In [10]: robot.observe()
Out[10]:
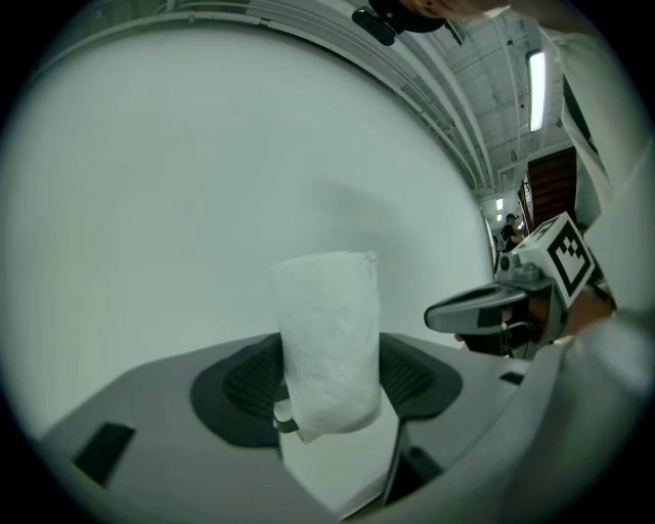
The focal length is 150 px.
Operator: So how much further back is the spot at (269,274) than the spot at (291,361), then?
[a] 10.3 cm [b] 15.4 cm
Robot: b
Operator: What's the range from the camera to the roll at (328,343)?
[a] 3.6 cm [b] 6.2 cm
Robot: b
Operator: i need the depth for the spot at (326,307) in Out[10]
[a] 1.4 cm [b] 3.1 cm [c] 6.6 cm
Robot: c
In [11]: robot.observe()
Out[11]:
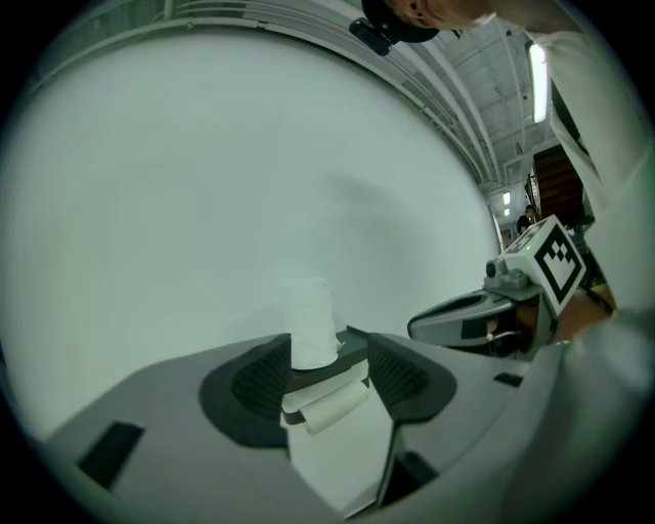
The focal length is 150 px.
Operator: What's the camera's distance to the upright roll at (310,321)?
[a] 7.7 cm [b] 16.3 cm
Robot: b
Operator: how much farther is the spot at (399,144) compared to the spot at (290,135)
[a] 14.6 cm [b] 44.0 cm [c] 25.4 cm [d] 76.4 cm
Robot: c
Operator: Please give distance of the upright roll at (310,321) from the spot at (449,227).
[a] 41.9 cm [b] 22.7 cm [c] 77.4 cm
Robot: c
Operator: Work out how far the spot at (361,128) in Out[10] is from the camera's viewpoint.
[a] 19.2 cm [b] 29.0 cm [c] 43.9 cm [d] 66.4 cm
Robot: c
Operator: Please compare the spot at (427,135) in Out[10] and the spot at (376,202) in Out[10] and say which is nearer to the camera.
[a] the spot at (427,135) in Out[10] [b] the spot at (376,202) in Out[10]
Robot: b
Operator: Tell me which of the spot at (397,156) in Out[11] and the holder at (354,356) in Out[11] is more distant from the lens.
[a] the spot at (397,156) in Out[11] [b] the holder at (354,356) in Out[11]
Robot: a
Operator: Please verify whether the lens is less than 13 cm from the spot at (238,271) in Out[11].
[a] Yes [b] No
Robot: b
